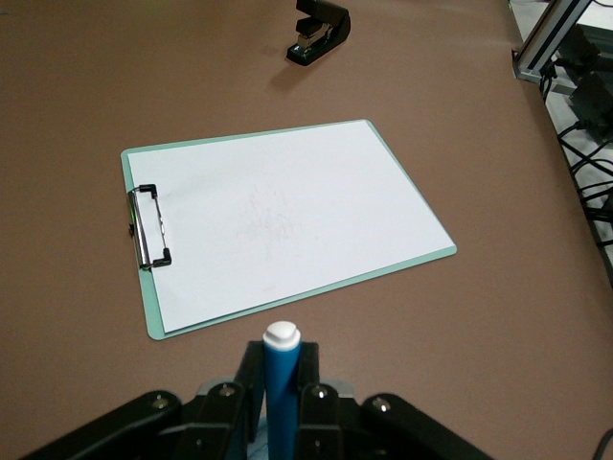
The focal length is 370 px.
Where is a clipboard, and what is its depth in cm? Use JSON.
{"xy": [256, 222], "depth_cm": 37.0}
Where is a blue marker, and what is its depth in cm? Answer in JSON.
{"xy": [282, 335], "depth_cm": 14.1}
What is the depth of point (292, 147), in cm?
44.5
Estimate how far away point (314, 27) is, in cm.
54.0
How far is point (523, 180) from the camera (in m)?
0.485
